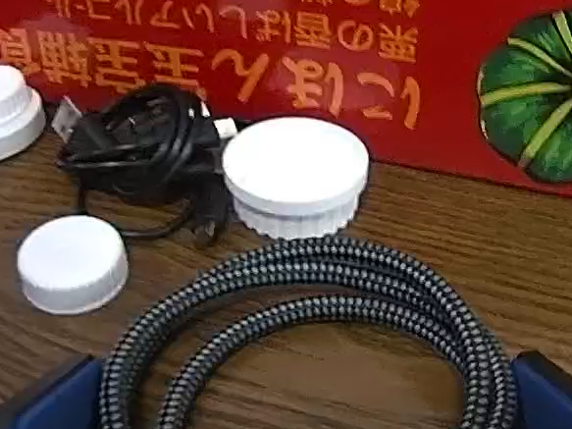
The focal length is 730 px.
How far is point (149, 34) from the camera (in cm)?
22.6
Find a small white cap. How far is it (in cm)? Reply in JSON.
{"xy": [74, 256], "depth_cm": 18.6}
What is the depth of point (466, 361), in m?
0.15
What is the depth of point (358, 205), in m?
0.22
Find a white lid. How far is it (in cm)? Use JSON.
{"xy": [286, 163], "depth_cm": 20.8}
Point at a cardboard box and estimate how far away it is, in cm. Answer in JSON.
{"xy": [532, 83], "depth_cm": 19.9}
